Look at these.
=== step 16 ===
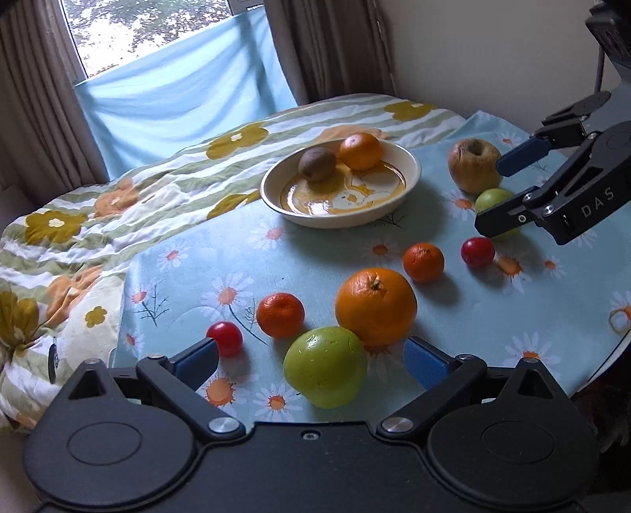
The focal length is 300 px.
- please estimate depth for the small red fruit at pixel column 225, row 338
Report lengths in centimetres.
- Roughly 22.7cm.
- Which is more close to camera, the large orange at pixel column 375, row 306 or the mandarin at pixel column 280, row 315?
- The large orange, I think.
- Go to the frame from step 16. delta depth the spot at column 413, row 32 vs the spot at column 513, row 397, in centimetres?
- It's 85.7cm farther away.
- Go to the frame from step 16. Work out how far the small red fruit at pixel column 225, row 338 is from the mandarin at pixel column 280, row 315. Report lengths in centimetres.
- Roughly 5.0cm in a straight line.
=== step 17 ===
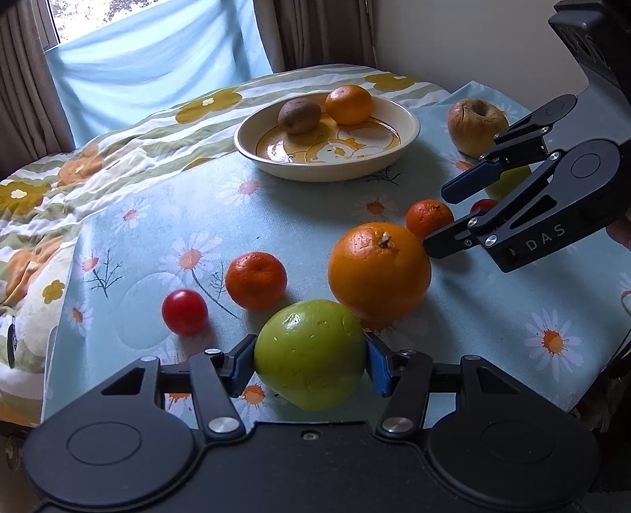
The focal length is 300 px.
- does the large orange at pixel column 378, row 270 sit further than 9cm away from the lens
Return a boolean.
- true
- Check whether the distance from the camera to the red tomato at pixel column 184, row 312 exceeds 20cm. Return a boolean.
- false
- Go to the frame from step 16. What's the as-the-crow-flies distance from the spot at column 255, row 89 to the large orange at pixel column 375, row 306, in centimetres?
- roughly 157.4cm
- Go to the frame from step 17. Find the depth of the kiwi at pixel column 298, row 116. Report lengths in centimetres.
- Close to 29.6cm.
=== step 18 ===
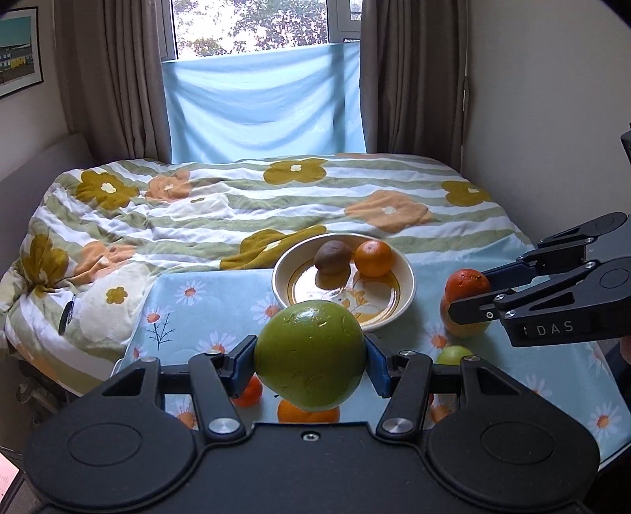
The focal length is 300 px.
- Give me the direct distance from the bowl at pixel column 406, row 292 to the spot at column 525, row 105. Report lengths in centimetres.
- About 103.5cm.
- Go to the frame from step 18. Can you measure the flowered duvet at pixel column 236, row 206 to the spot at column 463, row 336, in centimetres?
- Roughly 87.0cm.
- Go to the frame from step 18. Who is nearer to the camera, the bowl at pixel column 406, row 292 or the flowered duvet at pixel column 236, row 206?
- The bowl, I think.
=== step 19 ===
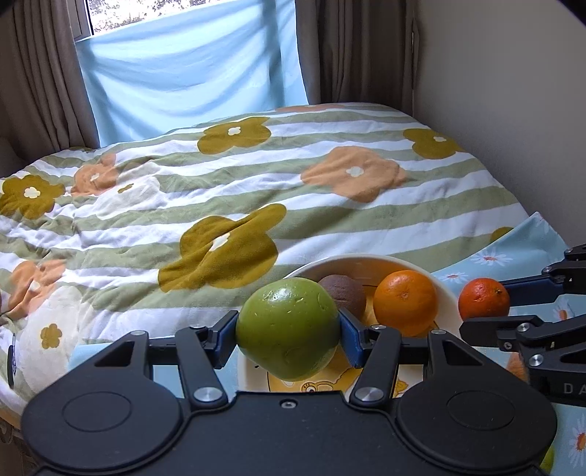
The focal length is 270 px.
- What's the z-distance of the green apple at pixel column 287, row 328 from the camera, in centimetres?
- The depth is 11.4cm.
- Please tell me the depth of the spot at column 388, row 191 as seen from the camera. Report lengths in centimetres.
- I'd estimate 63.5cm.
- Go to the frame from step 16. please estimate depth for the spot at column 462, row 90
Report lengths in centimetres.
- 89.7cm, roughly.
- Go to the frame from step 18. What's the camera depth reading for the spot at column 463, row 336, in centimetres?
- Maybe 33.0cm.
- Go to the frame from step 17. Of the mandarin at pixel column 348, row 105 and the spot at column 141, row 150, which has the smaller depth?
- Should be the mandarin at pixel column 348, row 105.
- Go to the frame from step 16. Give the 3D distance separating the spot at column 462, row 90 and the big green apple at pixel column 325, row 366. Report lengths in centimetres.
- They're about 123.3cm apart.
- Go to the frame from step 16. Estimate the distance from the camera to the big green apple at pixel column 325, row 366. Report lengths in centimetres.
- Roughly 16.9cm.
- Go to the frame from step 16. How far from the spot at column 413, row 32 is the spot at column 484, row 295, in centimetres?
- Looks like 133.4cm.
